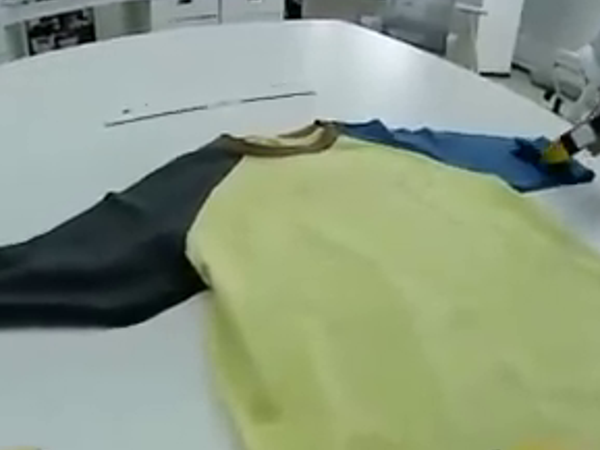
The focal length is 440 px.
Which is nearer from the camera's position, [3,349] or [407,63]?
[3,349]

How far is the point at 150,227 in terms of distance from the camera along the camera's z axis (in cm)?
31.7

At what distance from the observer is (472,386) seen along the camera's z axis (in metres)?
0.23

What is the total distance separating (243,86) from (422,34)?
249.4 centimetres

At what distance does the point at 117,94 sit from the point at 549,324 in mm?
601

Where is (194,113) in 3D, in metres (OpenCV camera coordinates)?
(-0.130, -0.142, 0.526)

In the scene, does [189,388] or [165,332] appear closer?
[189,388]

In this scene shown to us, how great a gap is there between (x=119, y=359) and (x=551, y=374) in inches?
10.45

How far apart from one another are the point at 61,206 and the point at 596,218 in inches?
21.39

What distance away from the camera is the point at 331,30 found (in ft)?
3.51

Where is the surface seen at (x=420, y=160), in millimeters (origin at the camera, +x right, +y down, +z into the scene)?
(128, -70, 450)

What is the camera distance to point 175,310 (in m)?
0.26

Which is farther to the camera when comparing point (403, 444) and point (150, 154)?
point (150, 154)

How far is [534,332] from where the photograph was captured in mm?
264

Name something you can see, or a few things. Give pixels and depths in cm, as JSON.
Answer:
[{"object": "shirt", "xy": [412, 305], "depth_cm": 27.6}]

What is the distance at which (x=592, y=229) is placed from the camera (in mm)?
389

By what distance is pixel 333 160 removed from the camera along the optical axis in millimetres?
427

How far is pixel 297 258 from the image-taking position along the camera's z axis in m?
0.30
